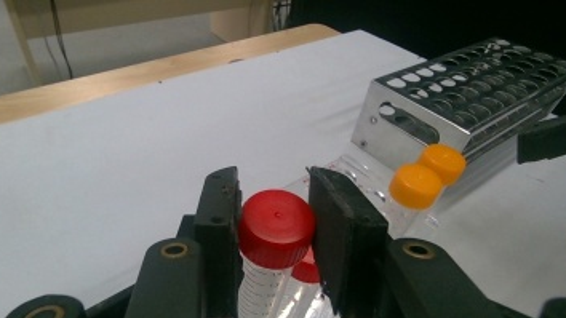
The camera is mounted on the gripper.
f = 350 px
(1) If the photo were rotated 90 degrees clockwise, would the red cap at (277, 224) appear below or above the orange cap at (416, 186)?
Solution: Above.
(2) Suppose the red cap at (277, 224) gets towed away from the orange cap at (416, 186). Which side of the red cap at (277, 224) is at the front, left or right?
Solution: Left.
(3) A rangefinder aimed at the red cap at (277, 224) accidentally measured the orange cap at (416, 186) instead. Is the resulting reading for the red cap at (277, 224) too low or too high?
Solution: Too high.
(4) Consider two claims. First: the orange cap at (416, 186) is farther from the lens than the red cap at (277, 224). Second: the red cap at (277, 224) is farther from the lens than the orange cap at (416, 186). Which one is correct, the second claim or the first claim?
Solution: The first claim.
